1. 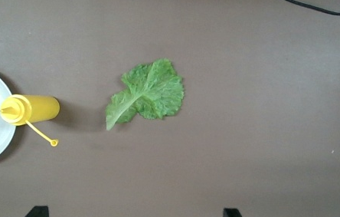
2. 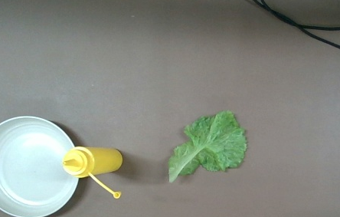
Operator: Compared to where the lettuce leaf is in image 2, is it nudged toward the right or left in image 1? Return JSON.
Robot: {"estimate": "left"}
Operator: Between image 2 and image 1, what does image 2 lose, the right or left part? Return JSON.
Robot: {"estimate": "right"}
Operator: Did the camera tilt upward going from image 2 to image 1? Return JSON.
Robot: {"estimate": "no"}
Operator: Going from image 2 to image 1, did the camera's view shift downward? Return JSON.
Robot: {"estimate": "yes"}
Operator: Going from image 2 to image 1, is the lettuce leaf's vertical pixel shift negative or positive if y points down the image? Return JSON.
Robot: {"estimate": "negative"}
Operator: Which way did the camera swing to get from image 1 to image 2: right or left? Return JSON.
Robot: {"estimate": "left"}
